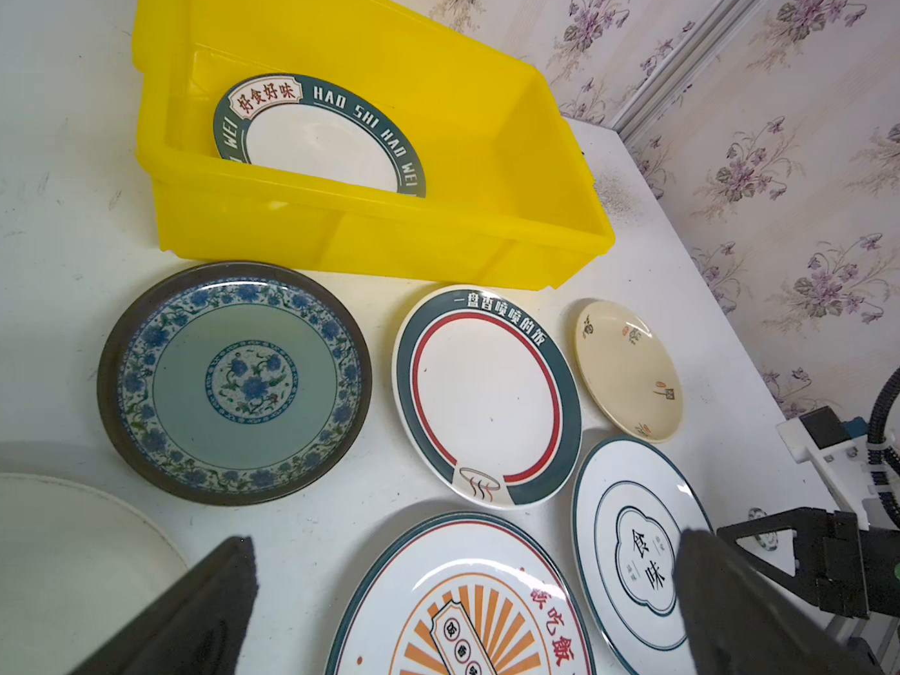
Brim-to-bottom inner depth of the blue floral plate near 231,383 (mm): 14
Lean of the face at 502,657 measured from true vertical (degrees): 88
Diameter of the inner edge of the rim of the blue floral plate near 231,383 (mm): 138
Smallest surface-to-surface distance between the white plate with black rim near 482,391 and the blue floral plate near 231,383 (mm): 21
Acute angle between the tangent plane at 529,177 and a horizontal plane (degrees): 84
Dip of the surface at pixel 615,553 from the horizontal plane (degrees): 0
